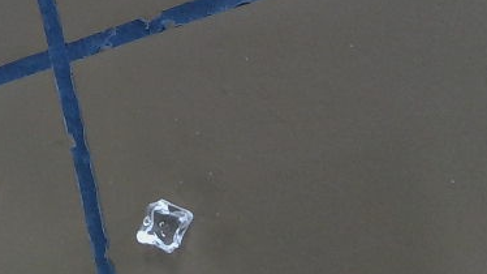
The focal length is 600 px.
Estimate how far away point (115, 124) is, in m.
0.300
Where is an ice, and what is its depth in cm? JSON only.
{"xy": [166, 223], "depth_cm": 28.7}
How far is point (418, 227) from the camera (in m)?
0.256
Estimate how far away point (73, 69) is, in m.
0.309
